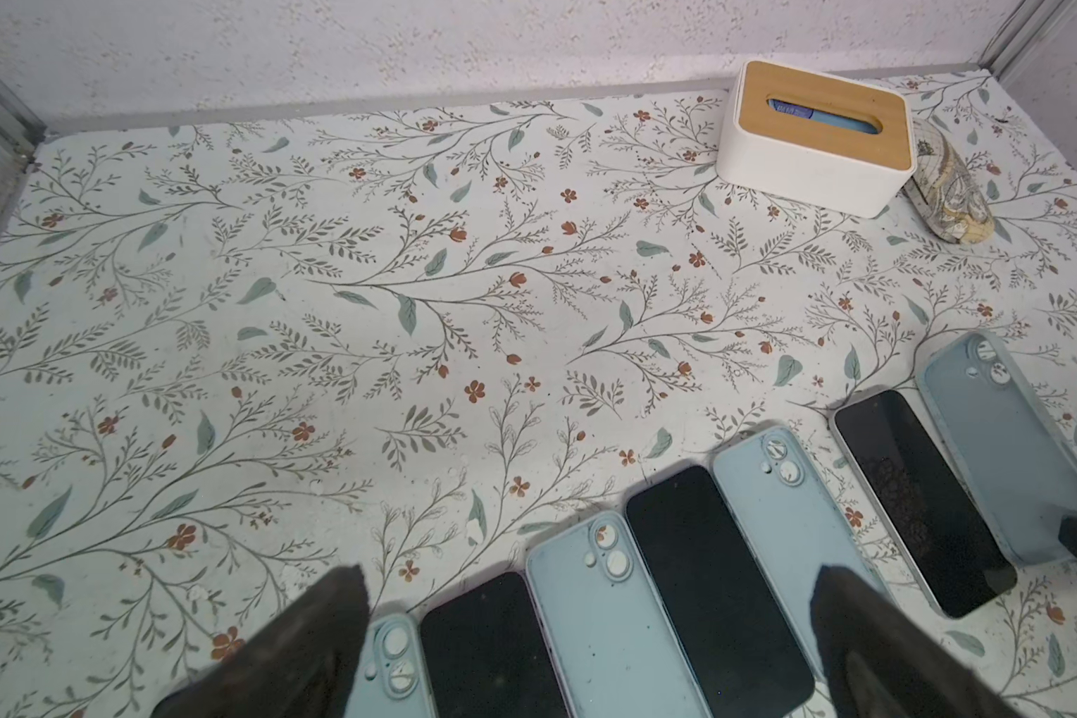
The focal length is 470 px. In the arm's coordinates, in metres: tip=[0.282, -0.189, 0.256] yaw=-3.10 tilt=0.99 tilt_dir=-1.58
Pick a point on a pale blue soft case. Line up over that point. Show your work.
Pale blue soft case: at (637, 706)
Where the gripper would land: (556, 611)
Gap right in the picture ≈ 0.051 m
Gap up in the picture ≈ -0.048 m
Picture right, in the arm's axes = (cos(yaw), sin(yaw)) = (cos(-3.10), sin(-3.10)) = (-0.999, -0.042)
Picture up, in the arm's axes = (-sin(yaw), cos(yaw)) = (0.042, -0.999)
Move = gap right × picture right + gap up × picture up = 0.051 × (-0.999, -0.042) + (-0.048) × (0.042, -0.999) = (-0.053, 0.046) m
Goal = tip + move = (0.282, -0.189) + (-0.053, 0.046) = (0.229, -0.143) m
Distance to move = √((-0.053)² + 0.046²) = 0.070 m
Already lined up (within 0.02 m)? 0.070 ≥ 0.02, so no
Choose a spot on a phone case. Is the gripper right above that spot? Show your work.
Phone case: at (1026, 480)
Where the gripper would land: (556, 611)
Gap right in the picture ≈ 0.319 m
Gap up in the picture ≈ 0.070 m
Picture right, in the arm's axes = (cos(yaw), sin(yaw)) = (cos(-3.10), sin(-3.10)) = (-0.999, -0.042)
Picture up, in the arm's axes = (-sin(yaw), cos(yaw)) = (0.042, -0.999)
Move = gap right × picture right + gap up × picture up = 0.319 × (-0.999, -0.042) + 0.070 × (0.042, -0.999) = (-0.316, -0.083) m
Goal = tip + move = (0.282, -0.189) + (-0.316, -0.083) = (-0.034, -0.272) m
Distance to move = √((-0.316)² + (-0.083)²) = 0.327 m
Lined up (within 0.02 m)? 0.327 ≥ 0.02, so no
